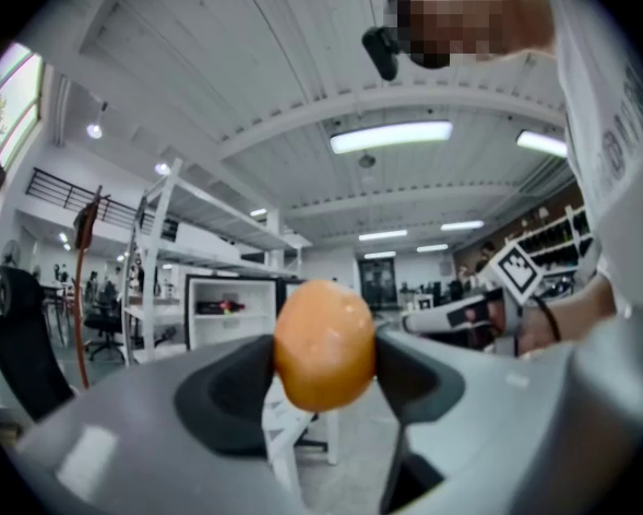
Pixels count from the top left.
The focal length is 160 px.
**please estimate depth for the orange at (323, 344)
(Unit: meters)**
The camera is 0.076 meters from the orange at (323, 344).

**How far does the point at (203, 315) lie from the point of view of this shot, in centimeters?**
Estimated at 61.5 centimeters.

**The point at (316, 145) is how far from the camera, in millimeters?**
It's 1790 millimeters away.

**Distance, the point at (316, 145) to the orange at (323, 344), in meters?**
Close to 2.225 meters.

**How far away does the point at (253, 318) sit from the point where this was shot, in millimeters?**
875 millimeters, roughly.

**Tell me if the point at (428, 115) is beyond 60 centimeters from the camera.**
yes

